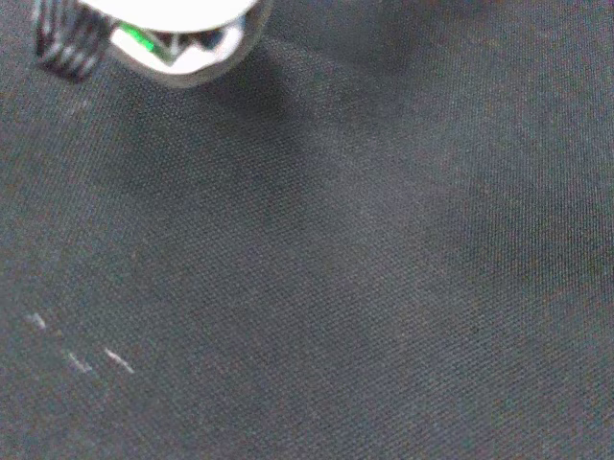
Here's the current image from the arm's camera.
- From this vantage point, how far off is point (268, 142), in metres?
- Its depth is about 0.122m.
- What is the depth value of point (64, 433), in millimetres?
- Maybe 94mm.
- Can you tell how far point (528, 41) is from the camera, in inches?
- It's about 5.9in away.
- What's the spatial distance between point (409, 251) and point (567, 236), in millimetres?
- Somewhere around 37mm.
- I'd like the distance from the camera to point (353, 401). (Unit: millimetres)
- Maybe 105mm.
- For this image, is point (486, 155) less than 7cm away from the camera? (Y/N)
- N
